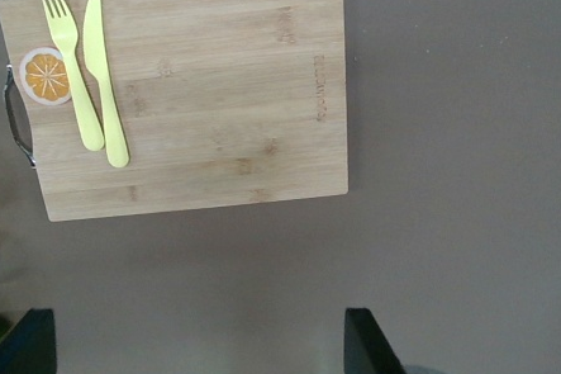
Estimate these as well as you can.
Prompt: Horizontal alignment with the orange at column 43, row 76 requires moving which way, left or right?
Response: Pretty sure it's left.

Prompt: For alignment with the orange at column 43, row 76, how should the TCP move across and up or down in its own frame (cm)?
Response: Shift 17 centimeters to the left and 9 centimeters up.

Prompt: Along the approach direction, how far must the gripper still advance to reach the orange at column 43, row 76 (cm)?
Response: It's 32 centimeters.

